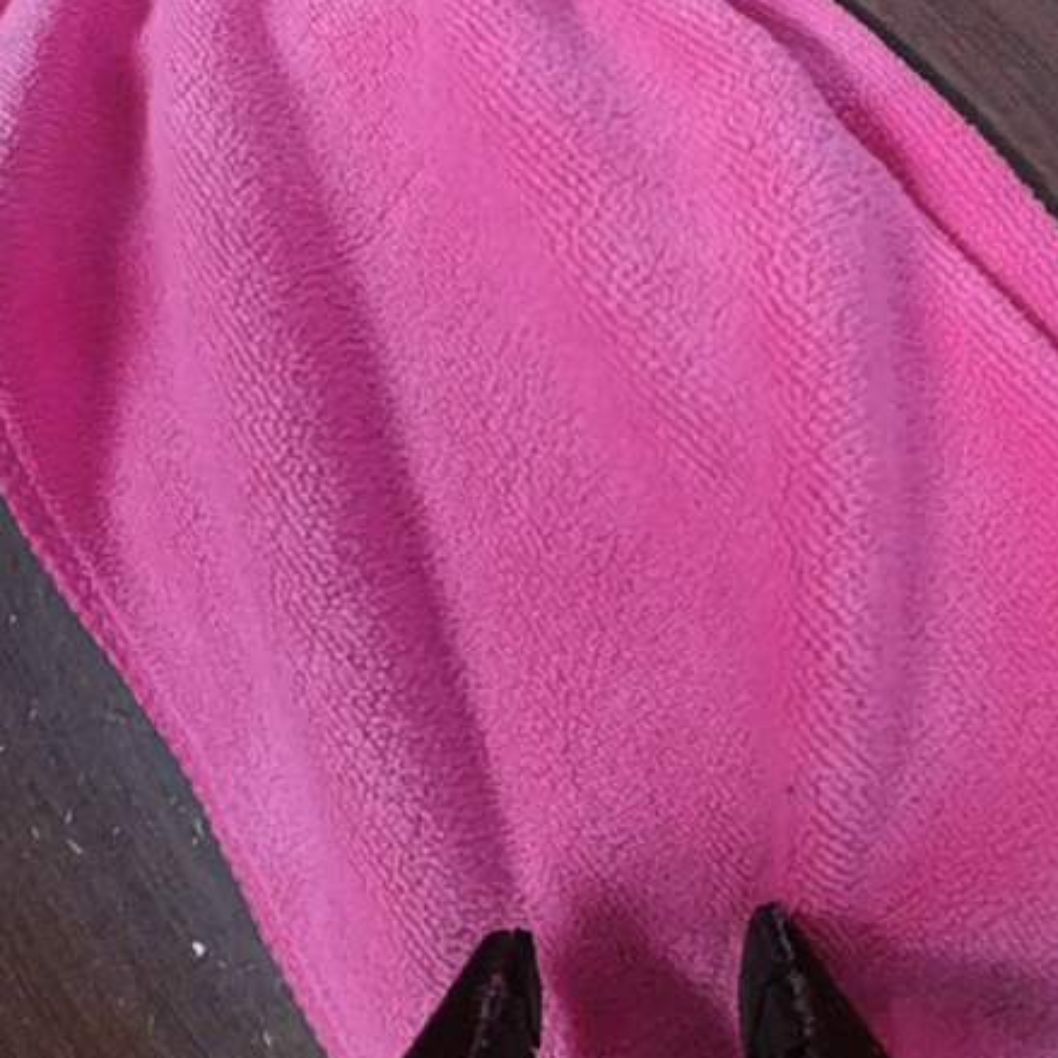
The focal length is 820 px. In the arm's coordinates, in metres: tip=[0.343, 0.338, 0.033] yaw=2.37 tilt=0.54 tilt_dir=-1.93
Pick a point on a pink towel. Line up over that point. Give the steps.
Pink towel: at (620, 500)
Going straight down, the gripper lands at: (648, 956)
Error right in the image ≈ -0.001 m
Error up in the image ≈ 0.059 m
Image right, in the arm's axes = (cos(yaw), sin(yaw)) = (cos(2.37), sin(2.37)) = (-0.717, 0.697)
Image up, in the arm's axes = (-sin(yaw), cos(yaw)) = (-0.697, -0.717)
Move = error right × image right + error up × image up = -0.001 × (-0.717, 0.697) + 0.059 × (-0.697, -0.717) = (-0.040, -0.043) m
Target = tip + move = (0.343, 0.338) + (-0.040, -0.043) = (0.303, 0.295) m
Length of the move = √((-0.040)² + (-0.043)²) = 0.059 m
Lined up before the move (within 0.02 m)? 0.059 ≥ 0.02, so no
